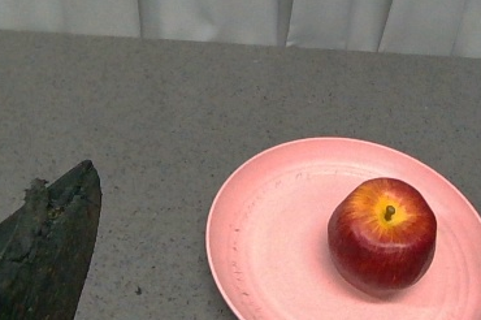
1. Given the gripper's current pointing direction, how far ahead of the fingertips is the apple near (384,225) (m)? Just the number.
0.185
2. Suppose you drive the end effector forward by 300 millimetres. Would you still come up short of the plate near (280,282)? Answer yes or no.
No.
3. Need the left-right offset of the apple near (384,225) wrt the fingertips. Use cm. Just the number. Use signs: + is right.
7.5
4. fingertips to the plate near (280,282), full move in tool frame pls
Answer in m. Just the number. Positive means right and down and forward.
[0.004, 0.263, 0.188]
